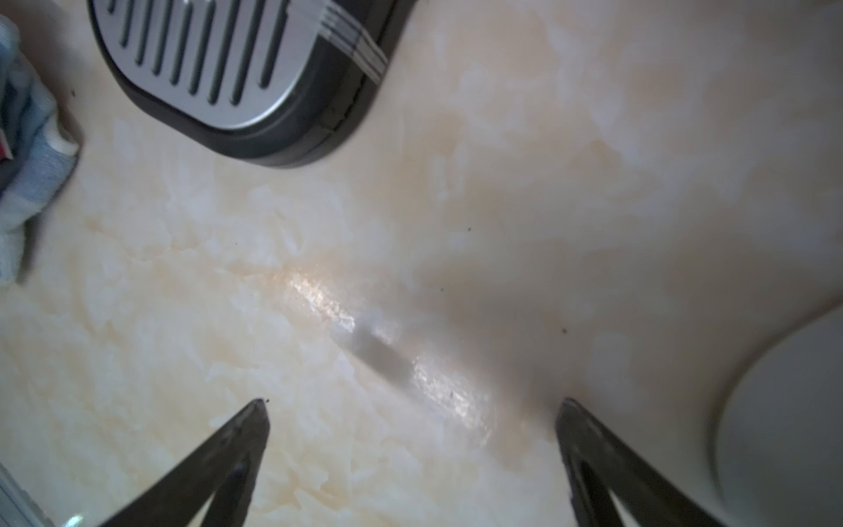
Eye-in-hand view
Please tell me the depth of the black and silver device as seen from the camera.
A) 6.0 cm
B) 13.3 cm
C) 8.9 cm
C) 8.9 cm
